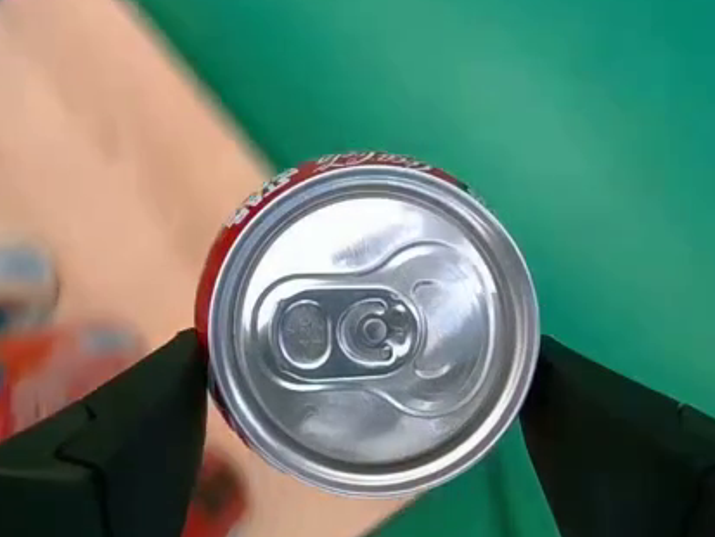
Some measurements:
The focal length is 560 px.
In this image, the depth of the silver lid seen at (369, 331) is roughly 3.7 inches.
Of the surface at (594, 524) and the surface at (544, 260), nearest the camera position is the surface at (594, 524).
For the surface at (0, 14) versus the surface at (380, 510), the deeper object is the surface at (0, 14).
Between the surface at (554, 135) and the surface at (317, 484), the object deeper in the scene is the surface at (554, 135).
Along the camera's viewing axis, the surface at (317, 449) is 3.7 inches out.
